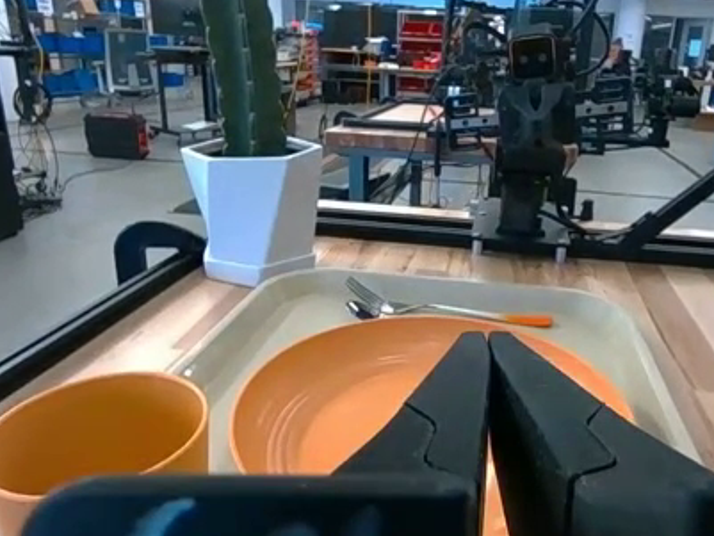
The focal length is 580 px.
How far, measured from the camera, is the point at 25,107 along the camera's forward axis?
14.135 ft

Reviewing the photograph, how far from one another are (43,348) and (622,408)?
439mm

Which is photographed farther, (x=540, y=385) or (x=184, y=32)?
(x=184, y=32)

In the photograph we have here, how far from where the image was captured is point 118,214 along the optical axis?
4.004 metres

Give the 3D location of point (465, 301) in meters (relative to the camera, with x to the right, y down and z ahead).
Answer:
(0.110, 0.034, 0.568)

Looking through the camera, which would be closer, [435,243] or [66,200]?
[435,243]

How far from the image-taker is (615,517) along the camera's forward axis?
0.157ft

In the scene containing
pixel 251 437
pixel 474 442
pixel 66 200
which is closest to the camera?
pixel 474 442

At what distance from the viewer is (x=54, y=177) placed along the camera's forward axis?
15.691ft

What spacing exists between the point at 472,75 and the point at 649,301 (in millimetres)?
1273

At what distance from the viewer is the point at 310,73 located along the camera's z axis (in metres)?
4.767

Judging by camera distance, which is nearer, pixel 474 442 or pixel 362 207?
pixel 474 442

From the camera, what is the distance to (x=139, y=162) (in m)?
5.509

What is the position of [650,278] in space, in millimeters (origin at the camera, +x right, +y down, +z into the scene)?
(349, 13, 644)

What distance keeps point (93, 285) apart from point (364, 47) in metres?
2.813

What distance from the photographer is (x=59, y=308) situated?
2.712 metres

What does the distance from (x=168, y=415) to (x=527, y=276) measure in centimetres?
48.2

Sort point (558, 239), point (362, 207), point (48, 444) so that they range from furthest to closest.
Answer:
point (362, 207)
point (558, 239)
point (48, 444)

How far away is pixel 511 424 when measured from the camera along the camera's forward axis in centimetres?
8.0

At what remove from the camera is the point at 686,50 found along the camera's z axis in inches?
162.04

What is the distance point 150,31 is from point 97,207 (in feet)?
6.234

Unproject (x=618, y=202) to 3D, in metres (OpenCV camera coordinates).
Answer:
(1.559, -0.393, 3.249)

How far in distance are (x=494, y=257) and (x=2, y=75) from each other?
14.954 ft
